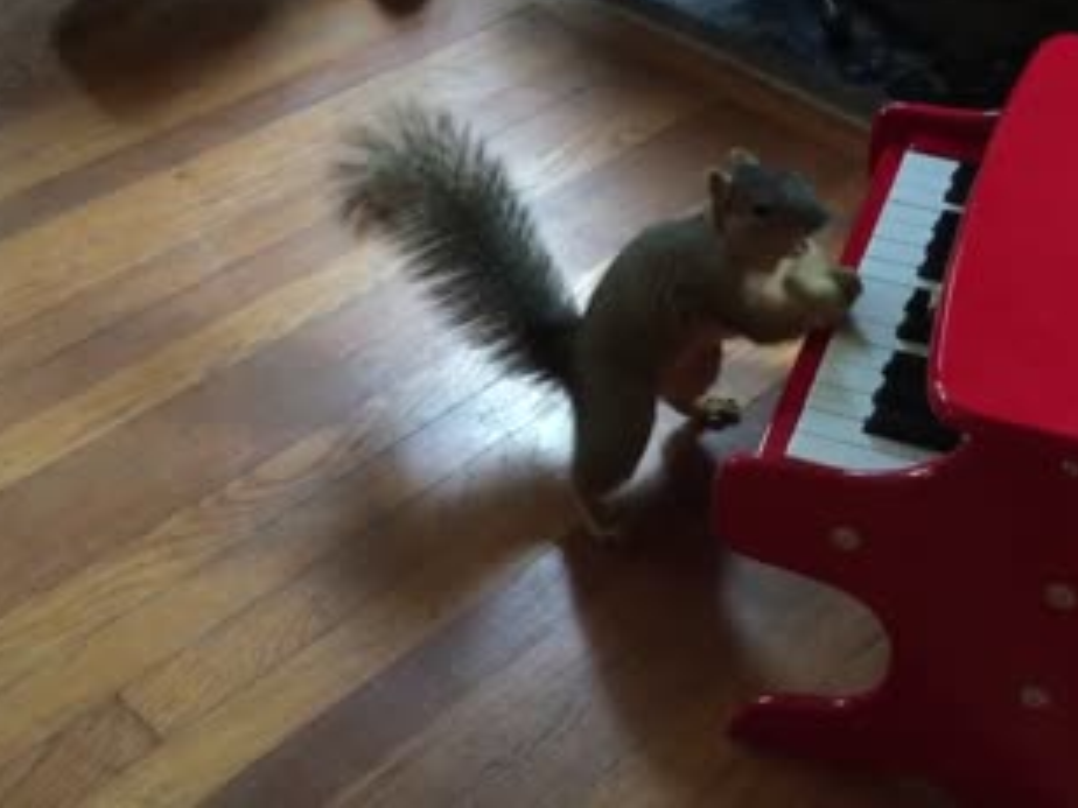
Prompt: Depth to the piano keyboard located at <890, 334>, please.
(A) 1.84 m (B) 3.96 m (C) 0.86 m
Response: (A) 1.84 m

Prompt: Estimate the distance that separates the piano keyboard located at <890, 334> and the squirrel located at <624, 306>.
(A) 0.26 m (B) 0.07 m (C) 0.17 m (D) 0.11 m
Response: (A) 0.26 m

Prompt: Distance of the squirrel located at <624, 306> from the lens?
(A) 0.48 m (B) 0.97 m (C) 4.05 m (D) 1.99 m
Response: (D) 1.99 m

